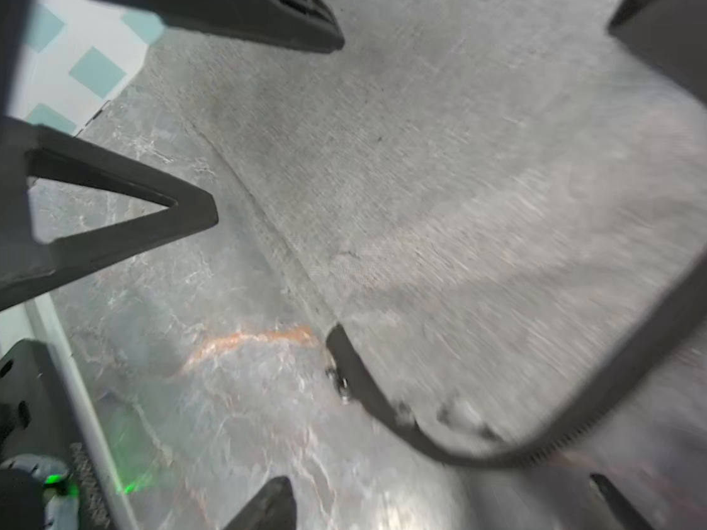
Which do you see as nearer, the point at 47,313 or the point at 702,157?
the point at 702,157

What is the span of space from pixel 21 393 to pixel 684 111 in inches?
12.75

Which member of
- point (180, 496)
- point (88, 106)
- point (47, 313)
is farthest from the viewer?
point (88, 106)

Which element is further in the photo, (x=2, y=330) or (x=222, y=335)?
(x=2, y=330)

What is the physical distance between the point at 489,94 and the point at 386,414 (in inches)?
4.76

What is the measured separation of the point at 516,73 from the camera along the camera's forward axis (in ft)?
0.50

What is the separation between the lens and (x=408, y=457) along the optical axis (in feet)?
0.49

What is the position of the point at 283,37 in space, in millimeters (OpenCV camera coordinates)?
(-17, -58, 124)

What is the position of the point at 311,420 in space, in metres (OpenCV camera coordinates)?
(-0.015, 0.058, 0.176)

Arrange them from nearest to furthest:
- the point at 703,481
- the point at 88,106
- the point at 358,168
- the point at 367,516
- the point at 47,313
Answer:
the point at 703,481 → the point at 367,516 → the point at 358,168 → the point at 47,313 → the point at 88,106

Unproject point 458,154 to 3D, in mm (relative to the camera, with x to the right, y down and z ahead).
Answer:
(39, -37, 150)

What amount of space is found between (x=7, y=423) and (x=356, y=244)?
0.663ft

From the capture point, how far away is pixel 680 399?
113 millimetres

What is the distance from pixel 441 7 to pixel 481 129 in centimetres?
5.3

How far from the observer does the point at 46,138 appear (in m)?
0.18

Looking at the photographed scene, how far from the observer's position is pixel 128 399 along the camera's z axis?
9.18 inches

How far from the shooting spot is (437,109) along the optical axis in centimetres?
15.4

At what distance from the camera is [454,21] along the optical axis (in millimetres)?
162

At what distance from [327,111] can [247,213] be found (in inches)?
2.84

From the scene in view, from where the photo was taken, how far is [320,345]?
0.19 metres

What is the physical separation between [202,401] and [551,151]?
17.9 cm

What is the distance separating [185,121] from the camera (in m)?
0.30
